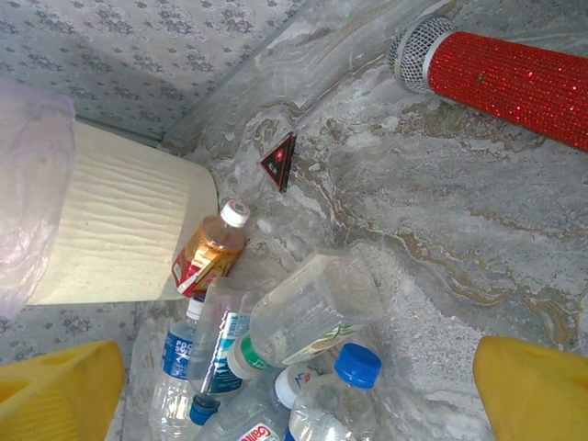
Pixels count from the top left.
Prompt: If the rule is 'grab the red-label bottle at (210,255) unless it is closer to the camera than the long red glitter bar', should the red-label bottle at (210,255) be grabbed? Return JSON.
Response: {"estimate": "yes"}

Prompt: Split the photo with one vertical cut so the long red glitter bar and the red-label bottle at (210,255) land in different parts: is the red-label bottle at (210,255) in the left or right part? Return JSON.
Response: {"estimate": "left"}

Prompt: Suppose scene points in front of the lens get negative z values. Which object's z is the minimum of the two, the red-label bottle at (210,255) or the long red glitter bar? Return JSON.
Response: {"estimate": "the red-label bottle"}

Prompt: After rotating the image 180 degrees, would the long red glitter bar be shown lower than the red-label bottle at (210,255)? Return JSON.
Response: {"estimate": "yes"}

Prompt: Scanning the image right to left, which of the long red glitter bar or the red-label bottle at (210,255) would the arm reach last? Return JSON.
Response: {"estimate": "the red-label bottle"}

